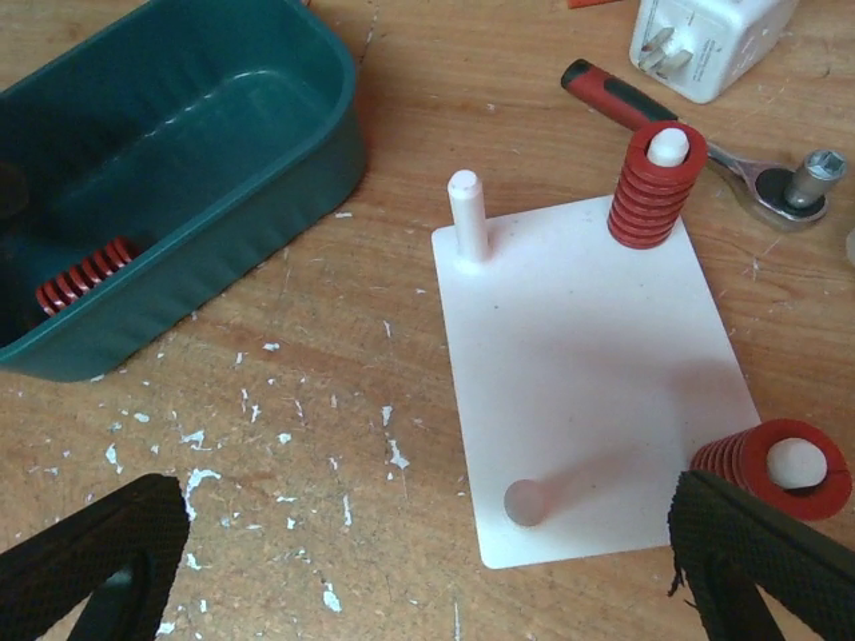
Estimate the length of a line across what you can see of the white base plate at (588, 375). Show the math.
Actual size ~ 15.9 cm
Edge pixels: (575, 202), (629, 550)
Apparent size = sqrt((629 - 575)**2 + (550 - 202)**2) = 352 px
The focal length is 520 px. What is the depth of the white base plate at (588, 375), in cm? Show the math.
Distance from the camera = focal length * actual size / apparent size = 520 * 15.9 / 352 = 23.5 cm
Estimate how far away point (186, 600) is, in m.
0.230
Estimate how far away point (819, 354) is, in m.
0.227
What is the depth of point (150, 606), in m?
0.084
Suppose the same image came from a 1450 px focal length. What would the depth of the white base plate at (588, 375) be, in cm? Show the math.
Distance from the camera = focal length * actual size / apparent size = 1450 * 15.9 / 352 = 65.5 cm
